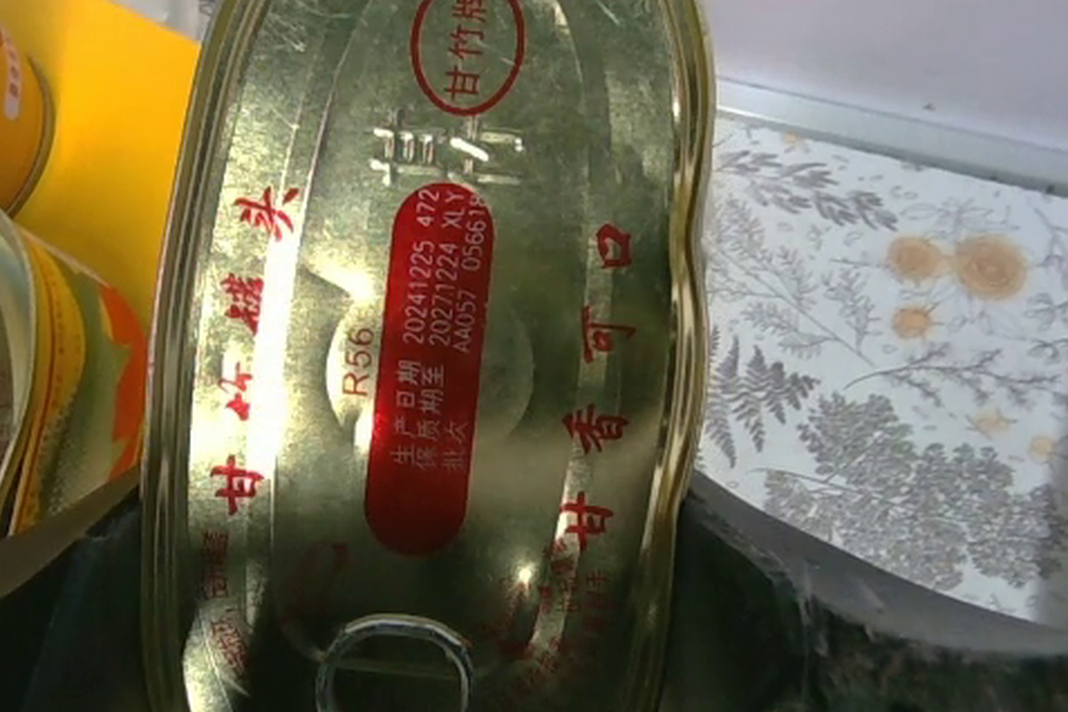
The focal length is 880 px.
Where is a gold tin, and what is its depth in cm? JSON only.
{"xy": [431, 383], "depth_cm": 10.6}
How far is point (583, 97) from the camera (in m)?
0.109
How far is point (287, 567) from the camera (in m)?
0.105
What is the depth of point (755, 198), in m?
0.534
